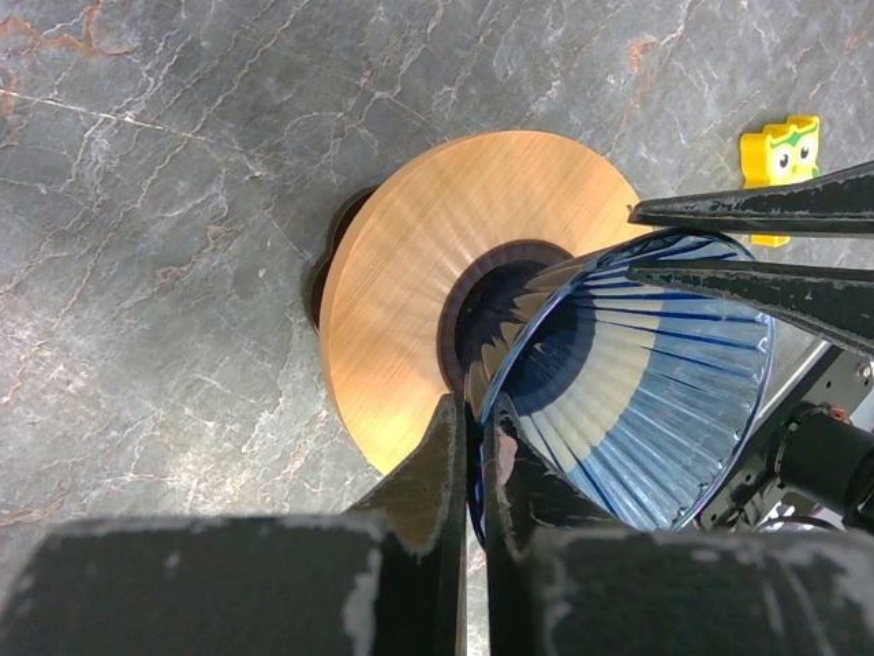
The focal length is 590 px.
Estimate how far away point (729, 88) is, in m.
0.331
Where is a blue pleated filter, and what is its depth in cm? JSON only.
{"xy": [627, 368], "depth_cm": 19.0}
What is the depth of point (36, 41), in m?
0.182
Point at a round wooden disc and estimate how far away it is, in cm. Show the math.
Location: (503, 187)
Edge pixels: (327, 382), (581, 145)
Apparent span = √((581 - 327)² + (382 - 145)²) = 347 px
True span ≈ 10.1 cm
Depth = focal length · true span / apparent span = 590 · 10.1 / 347 = 17.2 cm
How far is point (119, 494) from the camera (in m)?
0.230
